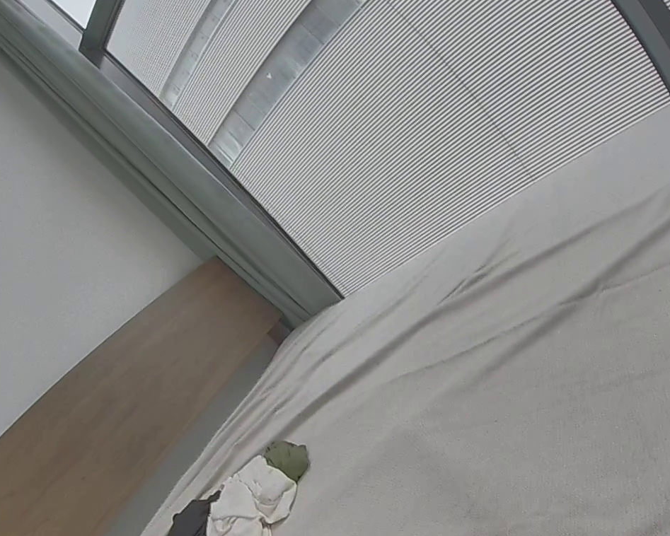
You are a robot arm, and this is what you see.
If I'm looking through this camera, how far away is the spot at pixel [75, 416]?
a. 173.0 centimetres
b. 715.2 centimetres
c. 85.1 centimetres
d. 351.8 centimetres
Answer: c
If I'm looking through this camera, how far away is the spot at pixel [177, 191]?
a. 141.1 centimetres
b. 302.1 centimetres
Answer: a
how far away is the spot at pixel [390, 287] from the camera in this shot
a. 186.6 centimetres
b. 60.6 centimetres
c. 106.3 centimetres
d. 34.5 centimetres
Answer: c
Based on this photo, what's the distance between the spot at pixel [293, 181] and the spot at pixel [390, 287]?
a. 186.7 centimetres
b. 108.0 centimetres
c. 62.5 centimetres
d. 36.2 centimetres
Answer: c
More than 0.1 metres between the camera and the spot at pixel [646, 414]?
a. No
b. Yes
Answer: b
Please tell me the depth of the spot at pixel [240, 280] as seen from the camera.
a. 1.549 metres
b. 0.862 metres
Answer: a
